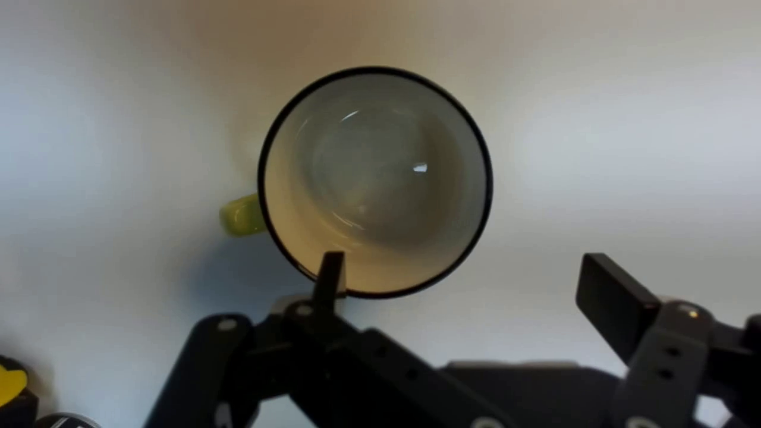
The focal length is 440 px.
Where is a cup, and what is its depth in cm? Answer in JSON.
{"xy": [376, 185], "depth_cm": 24.9}
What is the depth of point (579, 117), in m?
0.248
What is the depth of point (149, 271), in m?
0.271
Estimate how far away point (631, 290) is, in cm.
12.9
